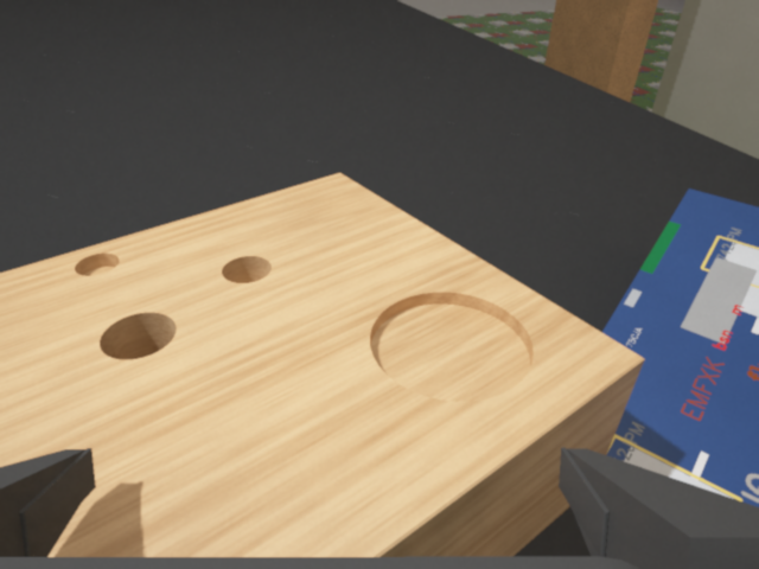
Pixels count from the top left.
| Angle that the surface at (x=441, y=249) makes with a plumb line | 90 deg |
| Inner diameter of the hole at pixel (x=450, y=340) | 0.045m |
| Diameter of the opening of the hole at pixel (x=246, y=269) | 0.016m |
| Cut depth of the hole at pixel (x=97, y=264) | 0.006m |
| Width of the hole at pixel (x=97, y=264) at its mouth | 0.014m |
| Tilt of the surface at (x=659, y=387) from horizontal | 15 deg |
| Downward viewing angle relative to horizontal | 36 deg |
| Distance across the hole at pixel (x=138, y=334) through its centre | 0.020m |
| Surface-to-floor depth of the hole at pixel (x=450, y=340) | 0.005m |
